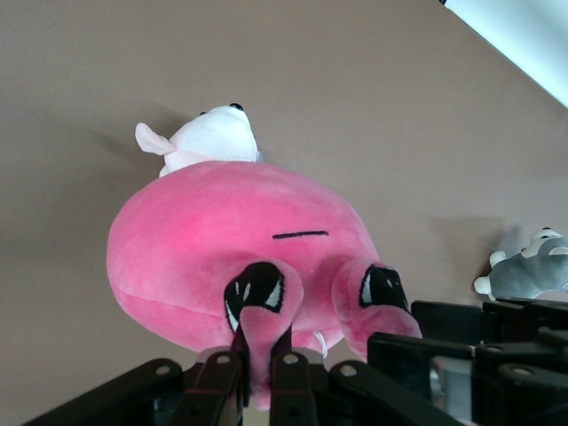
depth from camera for the spot at (454,92)
66.3 cm
How far from the camera would you say the spot at (443,177) is?
68.7 cm
Would you say the spot at (531,307) lies more than 40 cm from where the camera is? (Y/N)
N
Estimate the distance from the camera to the spot at (503,164).
74.3 cm
In terms of distance from the camera, does the spot at (193,168) exceed the spot at (30,43)? (Y/N)
N
Along the viewing direction, how far away is the spot at (165,172)?
44.5 cm
